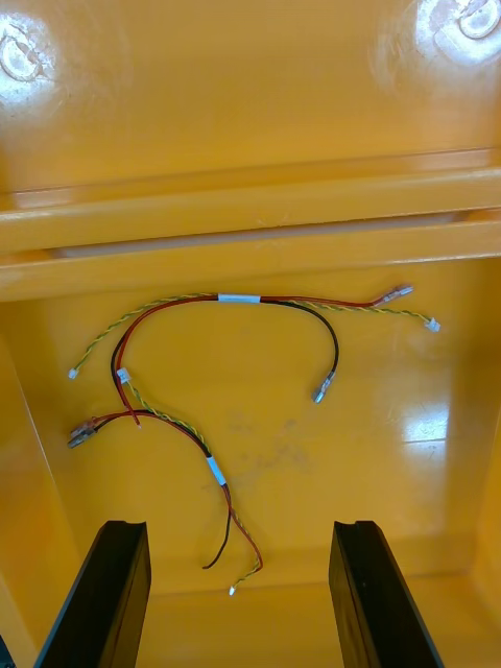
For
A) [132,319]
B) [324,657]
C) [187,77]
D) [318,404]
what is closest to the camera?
[187,77]

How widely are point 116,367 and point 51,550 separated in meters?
0.138

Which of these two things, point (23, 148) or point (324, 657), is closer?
point (23, 148)

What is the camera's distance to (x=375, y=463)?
279 millimetres

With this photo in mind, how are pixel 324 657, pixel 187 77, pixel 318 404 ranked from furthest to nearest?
pixel 324 657 → pixel 318 404 → pixel 187 77

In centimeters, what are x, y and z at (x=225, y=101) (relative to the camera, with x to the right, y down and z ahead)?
(-0.7, -10.9, 19.2)

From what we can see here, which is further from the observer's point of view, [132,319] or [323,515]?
[323,515]

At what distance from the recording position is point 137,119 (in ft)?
0.635

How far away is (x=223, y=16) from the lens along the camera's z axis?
179 mm

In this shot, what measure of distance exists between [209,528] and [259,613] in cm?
8.2

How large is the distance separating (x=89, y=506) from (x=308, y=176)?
0.257 metres

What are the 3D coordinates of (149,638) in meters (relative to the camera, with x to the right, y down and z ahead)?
(-0.068, 0.226, 0.301)

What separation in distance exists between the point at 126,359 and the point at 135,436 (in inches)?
2.18

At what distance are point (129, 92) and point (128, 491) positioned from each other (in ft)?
0.788

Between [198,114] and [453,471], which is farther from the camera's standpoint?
[453,471]

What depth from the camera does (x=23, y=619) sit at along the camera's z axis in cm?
23.6

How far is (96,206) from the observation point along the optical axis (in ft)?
0.489

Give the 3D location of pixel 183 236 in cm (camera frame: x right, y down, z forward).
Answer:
(-2.2, -3.7, 15.6)

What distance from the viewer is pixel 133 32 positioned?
18.0 centimetres

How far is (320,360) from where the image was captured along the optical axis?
0.808ft

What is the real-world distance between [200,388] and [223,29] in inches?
7.23

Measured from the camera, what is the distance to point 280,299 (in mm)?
228

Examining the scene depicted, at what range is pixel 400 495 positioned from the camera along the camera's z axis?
0.290 meters
